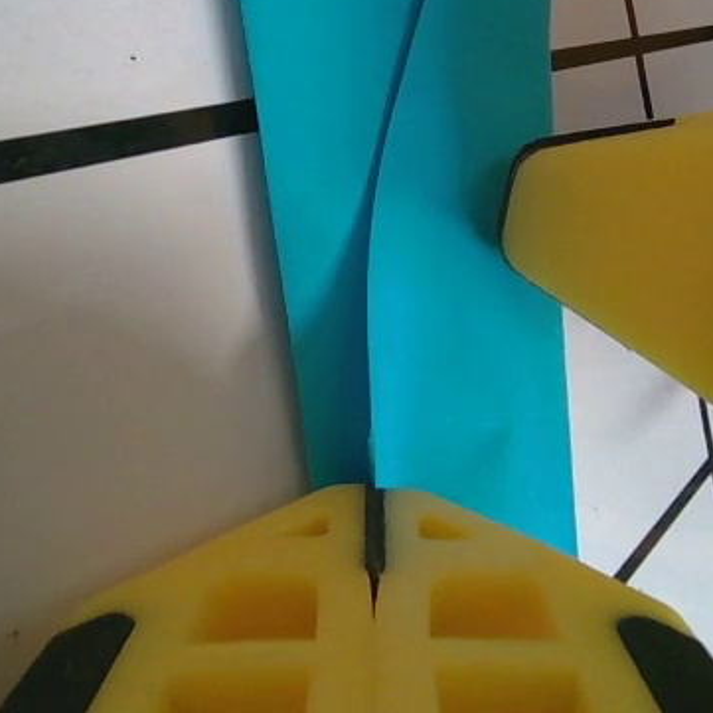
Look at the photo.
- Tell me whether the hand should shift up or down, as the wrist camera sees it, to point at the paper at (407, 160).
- up
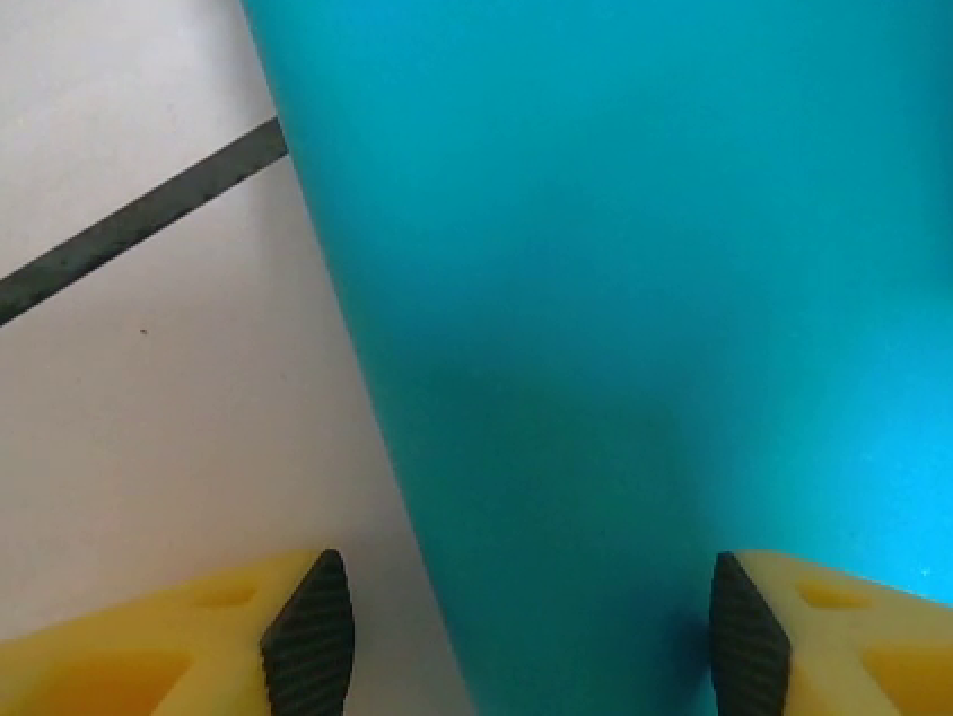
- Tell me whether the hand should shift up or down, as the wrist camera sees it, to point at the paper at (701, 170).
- up
